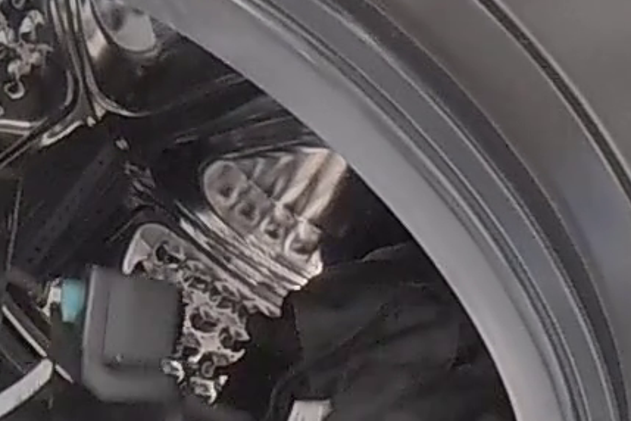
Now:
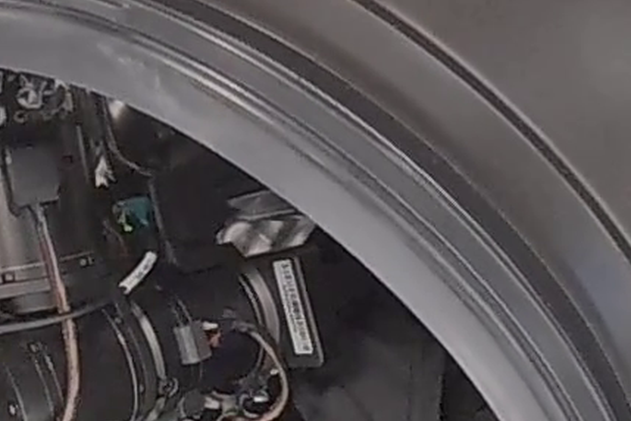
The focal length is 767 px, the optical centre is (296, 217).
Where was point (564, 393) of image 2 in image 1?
[530, 279]
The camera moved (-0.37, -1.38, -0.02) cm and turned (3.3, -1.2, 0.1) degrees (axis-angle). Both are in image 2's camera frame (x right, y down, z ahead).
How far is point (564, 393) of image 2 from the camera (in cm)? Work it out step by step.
In image 1: (530, 279)
Lens distortion: too large to triangulate
Depth by eye ≈ 13.9 cm
